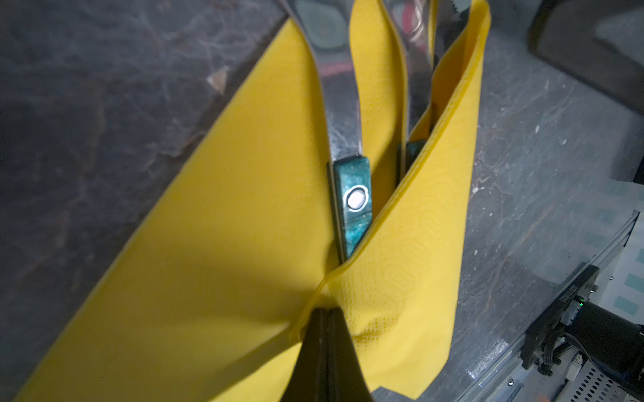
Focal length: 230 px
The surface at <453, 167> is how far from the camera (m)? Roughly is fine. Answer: Roughly 0.08 m.
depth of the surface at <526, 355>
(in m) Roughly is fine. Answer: 0.30 m.
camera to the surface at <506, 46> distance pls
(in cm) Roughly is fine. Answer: About 11 cm.
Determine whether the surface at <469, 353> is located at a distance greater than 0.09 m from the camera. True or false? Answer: True
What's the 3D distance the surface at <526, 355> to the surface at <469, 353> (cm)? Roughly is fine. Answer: They're about 18 cm apart.
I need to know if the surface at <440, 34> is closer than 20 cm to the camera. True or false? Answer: True
